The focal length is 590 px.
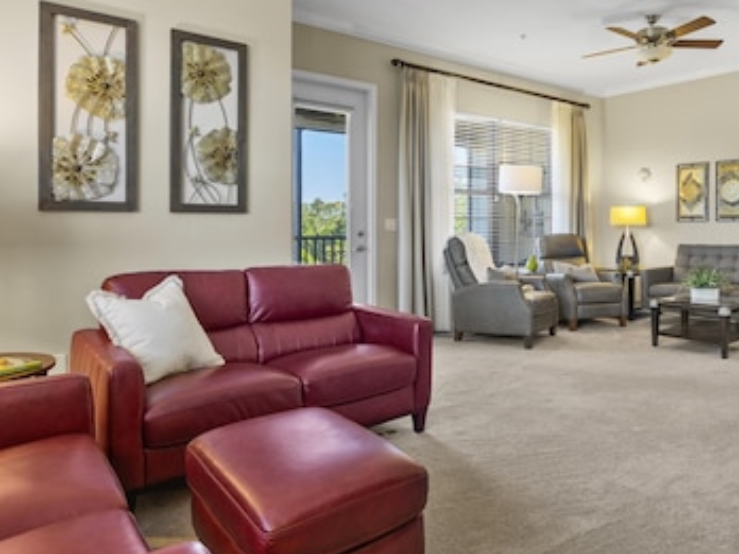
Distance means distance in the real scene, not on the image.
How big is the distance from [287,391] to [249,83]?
186cm

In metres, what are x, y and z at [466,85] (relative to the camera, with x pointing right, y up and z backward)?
(1.05, 2.04, -6.05)

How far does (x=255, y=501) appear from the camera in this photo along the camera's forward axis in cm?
163

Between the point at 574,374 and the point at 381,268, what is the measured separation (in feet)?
6.88

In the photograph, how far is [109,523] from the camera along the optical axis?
156cm

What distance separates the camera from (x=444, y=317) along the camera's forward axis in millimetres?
5837

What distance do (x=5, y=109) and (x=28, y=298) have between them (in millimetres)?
875

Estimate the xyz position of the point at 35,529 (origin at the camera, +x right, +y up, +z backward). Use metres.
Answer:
(-0.72, -0.55, -1.56)

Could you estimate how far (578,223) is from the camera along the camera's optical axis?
6.99m

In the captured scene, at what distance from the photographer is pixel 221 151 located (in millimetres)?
3504

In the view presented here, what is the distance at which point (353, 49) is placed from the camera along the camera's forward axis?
5.25 m

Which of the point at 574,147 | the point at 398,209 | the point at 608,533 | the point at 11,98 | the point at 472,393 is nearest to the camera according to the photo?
the point at 608,533

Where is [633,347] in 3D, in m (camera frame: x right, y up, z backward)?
(2.29, -0.61, -4.86)

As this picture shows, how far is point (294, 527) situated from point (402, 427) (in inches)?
71.7

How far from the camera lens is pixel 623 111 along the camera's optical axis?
6959 mm

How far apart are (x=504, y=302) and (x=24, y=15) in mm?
3835

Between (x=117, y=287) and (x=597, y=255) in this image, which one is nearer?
(x=117, y=287)

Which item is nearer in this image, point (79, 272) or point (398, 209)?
point (79, 272)

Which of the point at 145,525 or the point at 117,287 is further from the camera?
the point at 117,287

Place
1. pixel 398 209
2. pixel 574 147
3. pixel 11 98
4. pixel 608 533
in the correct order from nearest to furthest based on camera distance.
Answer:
pixel 608 533
pixel 11 98
pixel 398 209
pixel 574 147

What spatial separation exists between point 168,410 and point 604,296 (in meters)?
4.44

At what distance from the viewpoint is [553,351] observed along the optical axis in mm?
4887

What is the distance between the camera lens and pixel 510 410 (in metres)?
3.46
